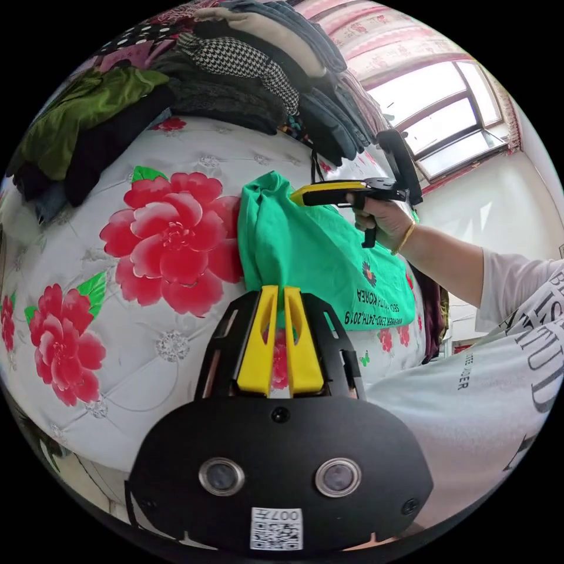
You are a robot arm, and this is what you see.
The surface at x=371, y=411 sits 4.4 cm from the camera.
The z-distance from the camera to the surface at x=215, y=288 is 16.5 cm.
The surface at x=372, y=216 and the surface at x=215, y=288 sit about 23.9 cm from each other.
